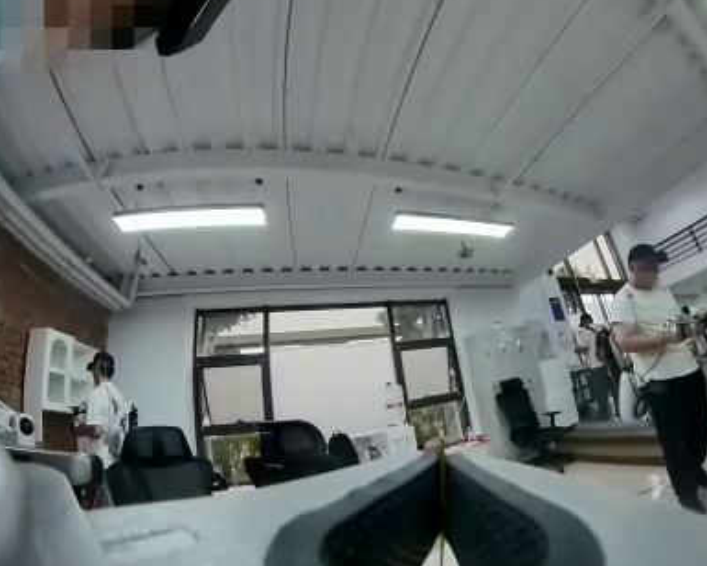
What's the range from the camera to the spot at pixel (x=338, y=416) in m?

Approximately 3.68m

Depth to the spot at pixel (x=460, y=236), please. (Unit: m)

Approximately 3.40m

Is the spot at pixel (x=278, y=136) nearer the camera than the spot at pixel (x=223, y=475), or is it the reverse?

The spot at pixel (x=278, y=136)

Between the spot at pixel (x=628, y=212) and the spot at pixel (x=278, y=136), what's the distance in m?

Approximately 3.89m

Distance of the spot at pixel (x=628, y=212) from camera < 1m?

No

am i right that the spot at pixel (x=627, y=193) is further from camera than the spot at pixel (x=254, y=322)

No

